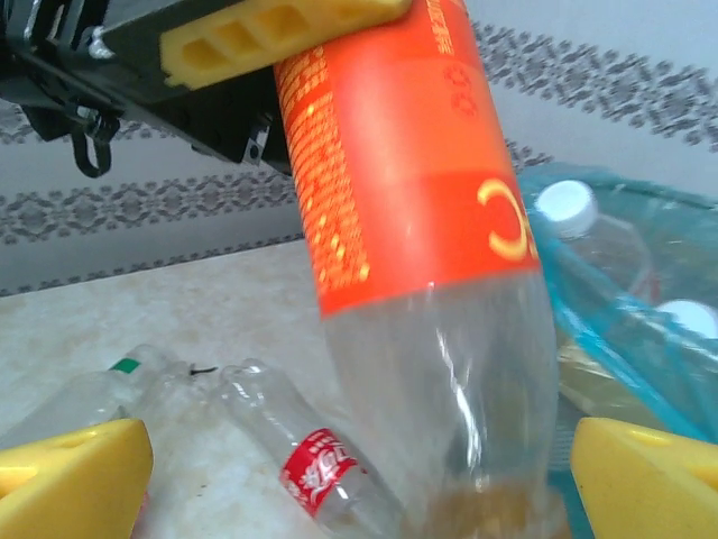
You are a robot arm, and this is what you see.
Q1. To bring the camera into contact with one of the red label at pixel x=320, y=459 or the orange-label bottle at pixel x=412, y=207, which needs more travel? Format: JSON
A1. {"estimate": "the red label"}

Q2. Cutting away the image from the bottom up, is the orange-label bottle at pixel x=412, y=207 gone before the red label at pixel x=320, y=459? Format: JSON
A2. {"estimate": "no"}

